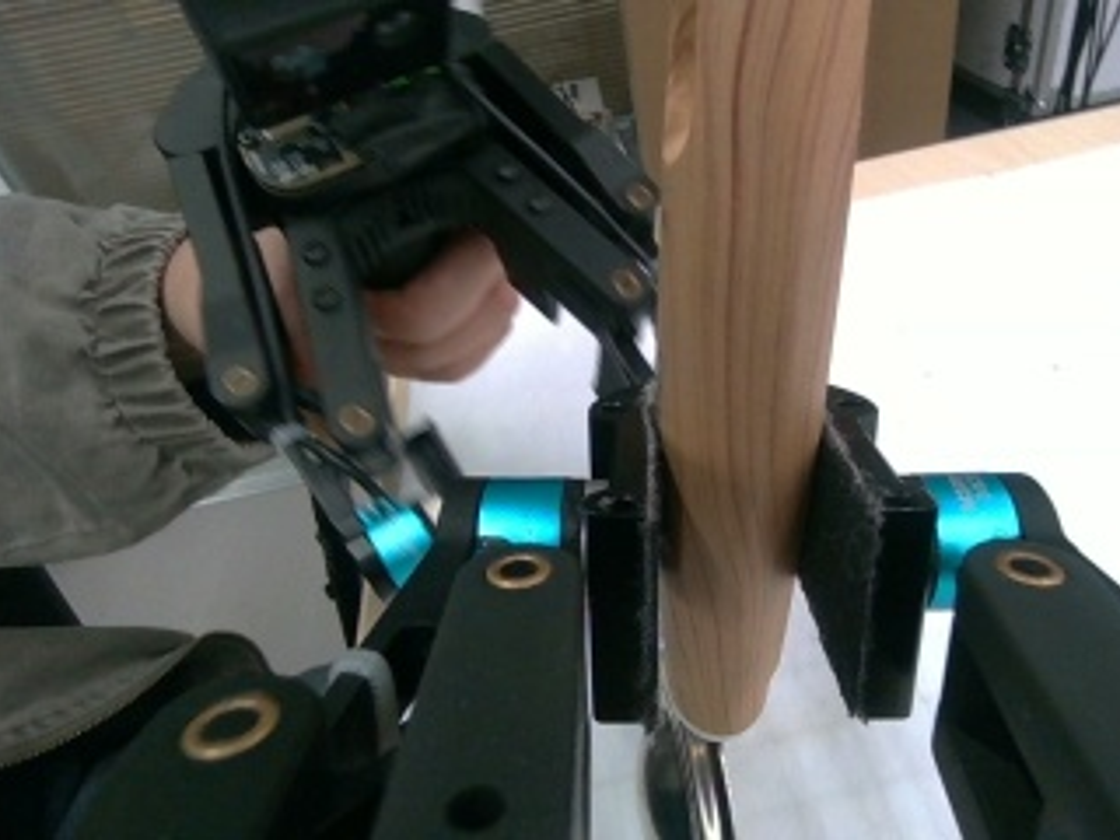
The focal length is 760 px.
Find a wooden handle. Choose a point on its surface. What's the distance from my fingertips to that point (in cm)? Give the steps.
Where the fingertips would meet: at (708, 475), depth ≈ 11.2 cm
Wooden handle: at (747, 351), depth ≈ 8.3 cm
Forward = object depth − fingertip depth = 8.3 − 11.2 = -2.9 cm
Right of the fingertips ≈ 0.2 cm
Down from the fingertips ≈ -1.6 cm
Straight-line distance = √(forward² + right² + down²) = √((-2.9)² + 0.2² + (-1.6)²) = 3.3 cm
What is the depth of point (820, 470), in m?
0.093
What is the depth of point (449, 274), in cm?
19.8
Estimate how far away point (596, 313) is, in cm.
16.4
